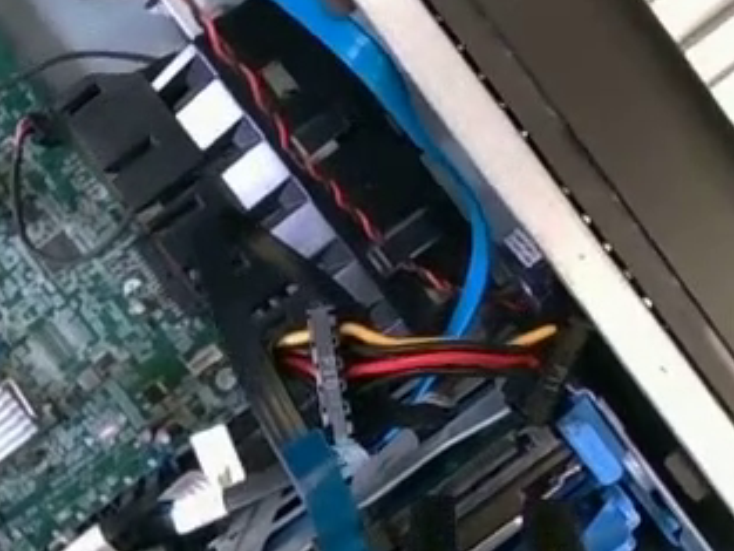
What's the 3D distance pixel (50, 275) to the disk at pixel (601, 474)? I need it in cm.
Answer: 22.4 cm
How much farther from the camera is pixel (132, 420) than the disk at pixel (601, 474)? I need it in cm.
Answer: 14.9 cm
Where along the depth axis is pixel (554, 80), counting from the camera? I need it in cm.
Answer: 17.8 cm
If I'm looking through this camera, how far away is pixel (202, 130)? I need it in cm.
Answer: 25.7 cm
